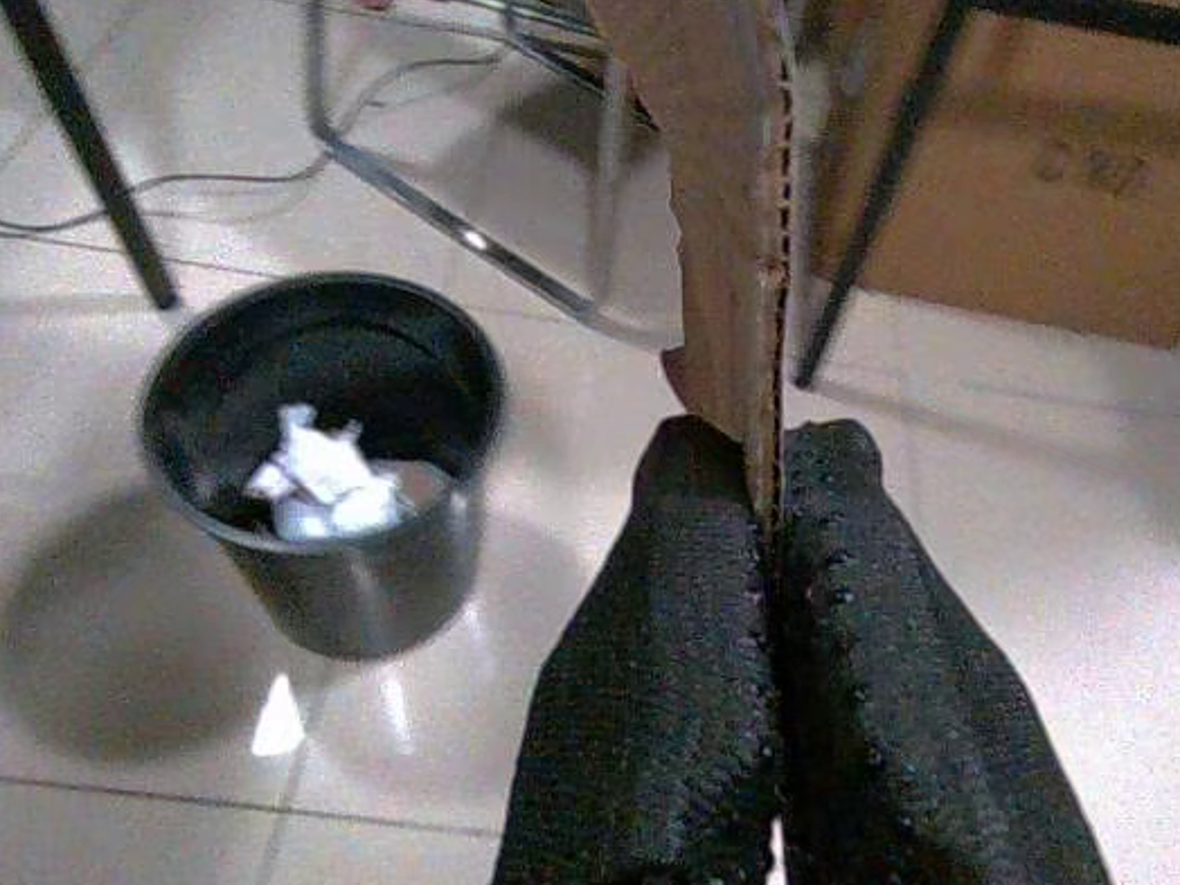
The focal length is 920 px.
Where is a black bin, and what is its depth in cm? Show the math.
Position in the image: (431, 386)
Endpoints: (232, 300), (469, 586)
Size in the image = √((469 − 232)² + (586 − 300)²) = 371 px
Physical size ≈ 29.2 cm
Distance from the camera = focal length × physical size ÷ size in the image = 920 × 29.2 ÷ 371 = 72.4 cm
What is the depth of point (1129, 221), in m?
0.987
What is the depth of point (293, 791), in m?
0.716
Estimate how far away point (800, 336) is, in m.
1.062
